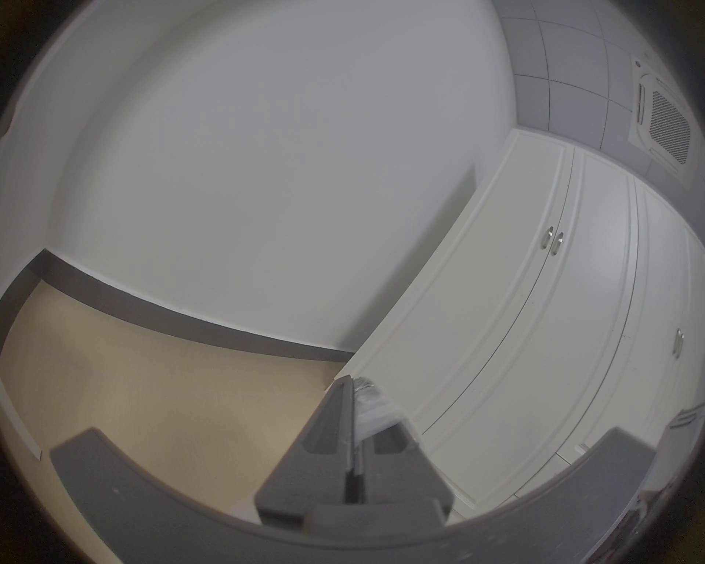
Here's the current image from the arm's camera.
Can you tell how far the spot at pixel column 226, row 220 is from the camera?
Around 16.5 inches.
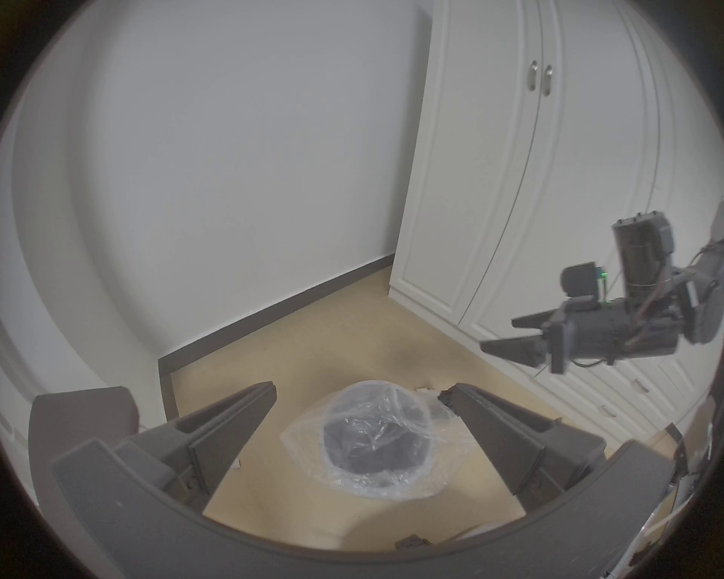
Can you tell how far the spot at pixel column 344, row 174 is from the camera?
Around 28.4 inches.
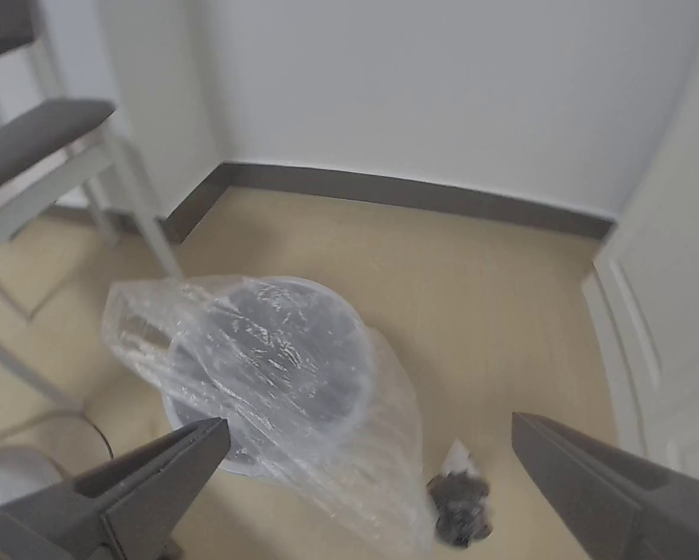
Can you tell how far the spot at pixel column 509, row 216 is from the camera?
Around 31.9 inches.
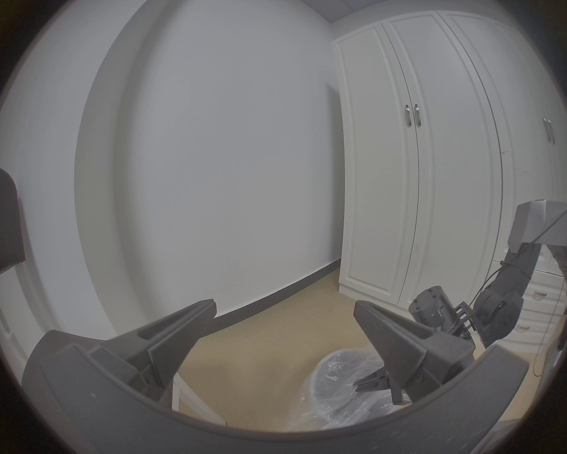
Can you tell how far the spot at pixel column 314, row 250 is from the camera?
Around 42.1 inches.
